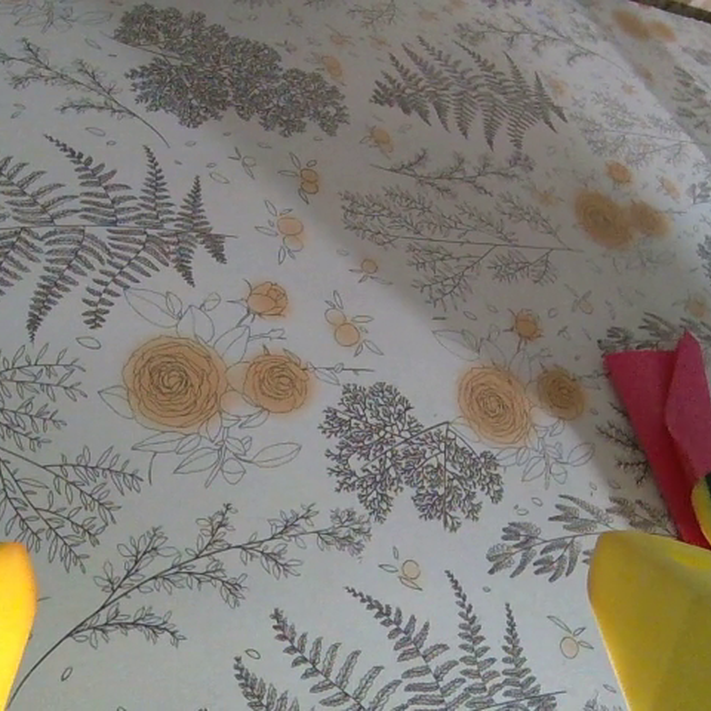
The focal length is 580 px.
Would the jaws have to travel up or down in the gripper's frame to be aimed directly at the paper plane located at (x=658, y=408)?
Move the gripper down.

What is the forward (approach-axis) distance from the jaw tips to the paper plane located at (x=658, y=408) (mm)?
Around 184 mm forward.

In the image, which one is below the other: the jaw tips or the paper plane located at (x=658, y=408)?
The jaw tips appear below the paper plane located at (x=658, y=408) in the image.

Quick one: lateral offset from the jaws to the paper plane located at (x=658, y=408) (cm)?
It comes to 18.2 cm to the right.

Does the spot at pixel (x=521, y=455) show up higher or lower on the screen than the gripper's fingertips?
In the picture, the spot at pixel (x=521, y=455) appears higher than the gripper's fingertips.

